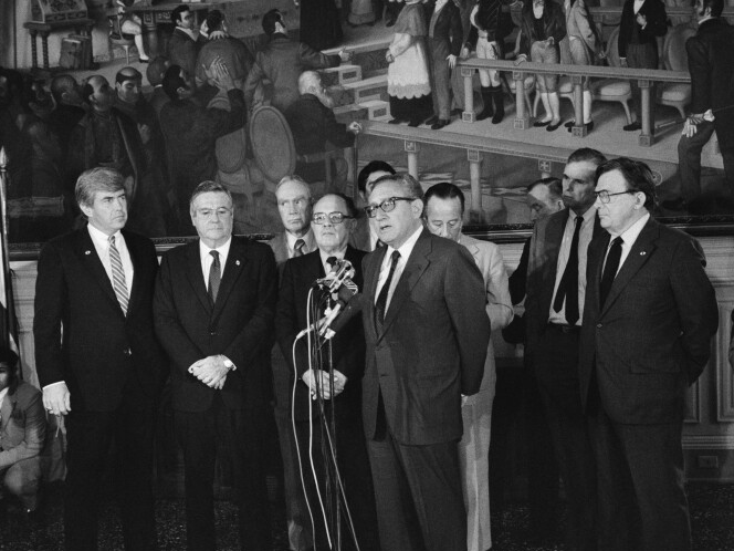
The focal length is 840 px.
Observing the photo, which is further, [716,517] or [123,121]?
[123,121]

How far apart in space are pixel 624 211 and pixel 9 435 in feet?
12.6

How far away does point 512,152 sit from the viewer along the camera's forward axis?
526 centimetres

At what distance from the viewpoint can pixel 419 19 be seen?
17.6 ft

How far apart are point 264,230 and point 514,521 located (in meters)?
2.48

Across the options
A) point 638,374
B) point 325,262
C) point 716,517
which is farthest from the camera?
point 716,517

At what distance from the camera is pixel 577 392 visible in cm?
353

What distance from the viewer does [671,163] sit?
5062 millimetres

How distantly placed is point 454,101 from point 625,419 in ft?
9.50

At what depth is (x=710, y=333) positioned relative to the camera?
9.63 ft

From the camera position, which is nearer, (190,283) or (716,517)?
(190,283)

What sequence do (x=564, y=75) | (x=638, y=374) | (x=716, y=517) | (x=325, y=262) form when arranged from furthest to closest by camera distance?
(x=564, y=75)
(x=716, y=517)
(x=325, y=262)
(x=638, y=374)

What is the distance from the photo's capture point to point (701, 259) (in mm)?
3076

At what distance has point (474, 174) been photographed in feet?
17.4

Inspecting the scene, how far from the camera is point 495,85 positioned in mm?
5290

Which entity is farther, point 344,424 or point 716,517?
point 716,517

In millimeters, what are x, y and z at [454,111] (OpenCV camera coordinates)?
(559, -1044, 5361)

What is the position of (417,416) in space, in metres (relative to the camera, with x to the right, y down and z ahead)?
(0.18, 0.50, 2.96)

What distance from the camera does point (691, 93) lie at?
199 inches

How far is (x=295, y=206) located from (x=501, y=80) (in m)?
2.06

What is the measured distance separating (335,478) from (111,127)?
3.92 m

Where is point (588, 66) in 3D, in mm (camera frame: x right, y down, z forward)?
(1354, -1272, 5152)

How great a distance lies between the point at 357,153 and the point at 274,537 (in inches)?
97.8
